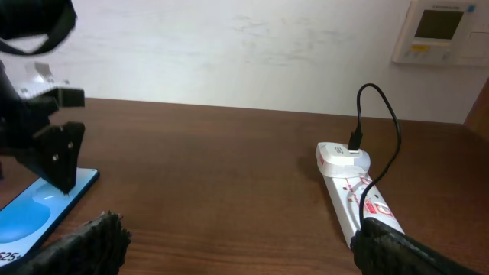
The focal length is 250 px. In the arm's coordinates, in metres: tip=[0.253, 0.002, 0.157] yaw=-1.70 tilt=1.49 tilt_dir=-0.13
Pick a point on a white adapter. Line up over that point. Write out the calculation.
White adapter: at (344, 164)
Going straight down, the gripper lands: below the picture
Offset right in the picture: about 0.148 m
Offset up in the picture: about 0.220 m
Picture right, in the arm's axes = (cos(yaw), sin(yaw)) = (cos(-1.70), sin(-1.70)) = (-0.129, -0.992)
Picture up, in the arm's axes = (-sin(yaw), cos(yaw)) = (0.992, -0.129)
Move = offset right * picture right + offset up * picture up = 0.148 * (-0.129, -0.992) + 0.220 * (0.992, -0.129) = (0.199, -0.175) m
New position = tip + move = (0.253, 0.002) + (0.199, -0.175) = (0.452, -0.173) m
Distance to move = sqrt(0.199^2 + (-0.175)^2) = 0.265 m
Lined up to begin with (within 0.02 m)? 0.265 >= 0.02, so no
